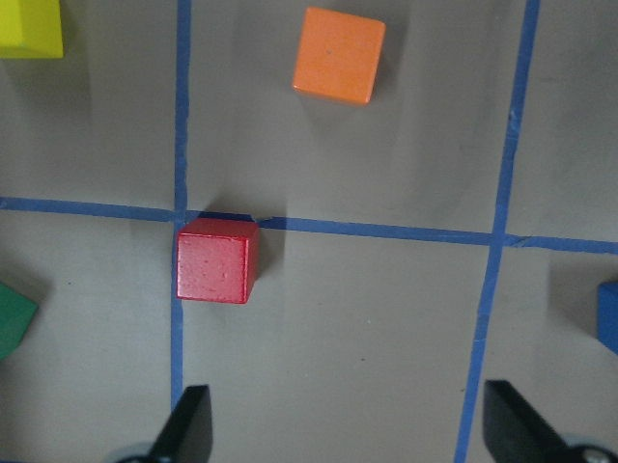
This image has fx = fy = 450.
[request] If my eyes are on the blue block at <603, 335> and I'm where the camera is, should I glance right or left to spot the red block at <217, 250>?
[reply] left
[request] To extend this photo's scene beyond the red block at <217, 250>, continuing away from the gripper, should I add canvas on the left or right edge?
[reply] left
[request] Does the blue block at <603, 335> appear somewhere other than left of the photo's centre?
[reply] yes
